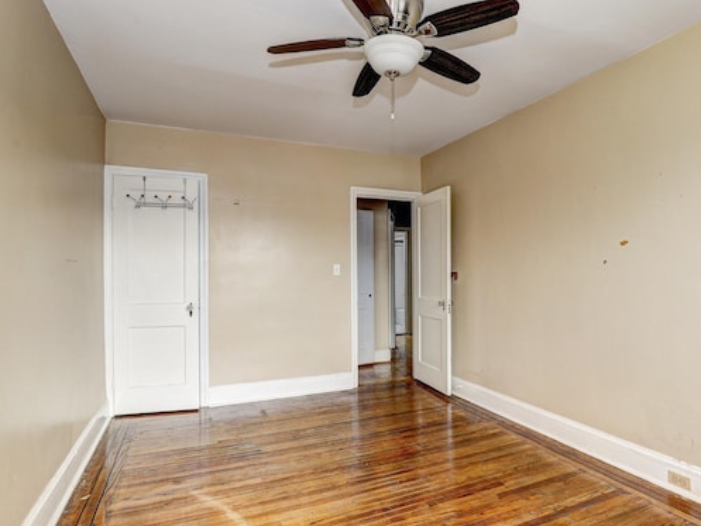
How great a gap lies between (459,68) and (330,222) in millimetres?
2453

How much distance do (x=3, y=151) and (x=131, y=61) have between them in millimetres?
1341

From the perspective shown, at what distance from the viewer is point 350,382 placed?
4.38m

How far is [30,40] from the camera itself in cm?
199

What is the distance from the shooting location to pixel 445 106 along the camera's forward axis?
3.31 metres

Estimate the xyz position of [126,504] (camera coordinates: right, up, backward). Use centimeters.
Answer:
(-123, -133, -230)

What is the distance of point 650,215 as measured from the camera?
2.36 m

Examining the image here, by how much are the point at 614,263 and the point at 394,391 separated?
251 cm

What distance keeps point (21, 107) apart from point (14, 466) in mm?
1511

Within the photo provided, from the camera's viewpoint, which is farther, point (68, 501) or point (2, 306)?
point (68, 501)

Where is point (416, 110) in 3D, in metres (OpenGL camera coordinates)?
(0.56, 1.27, -3.41)

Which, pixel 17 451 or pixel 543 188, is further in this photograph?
pixel 543 188

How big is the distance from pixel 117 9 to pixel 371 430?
315 centimetres

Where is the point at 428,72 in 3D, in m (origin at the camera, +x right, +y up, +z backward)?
(0.53, 1.28, -2.75)

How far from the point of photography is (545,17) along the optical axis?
2148mm

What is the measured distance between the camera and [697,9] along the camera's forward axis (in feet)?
6.68

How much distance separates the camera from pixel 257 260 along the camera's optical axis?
163 inches

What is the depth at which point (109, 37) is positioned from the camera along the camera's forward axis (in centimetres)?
245

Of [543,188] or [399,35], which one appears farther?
[543,188]

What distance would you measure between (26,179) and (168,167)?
2.07m

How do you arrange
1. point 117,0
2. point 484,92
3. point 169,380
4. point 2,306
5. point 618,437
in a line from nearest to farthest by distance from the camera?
point 2,306 < point 117,0 < point 618,437 < point 484,92 < point 169,380

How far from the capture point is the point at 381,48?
1924 mm

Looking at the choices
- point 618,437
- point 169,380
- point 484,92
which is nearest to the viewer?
point 618,437
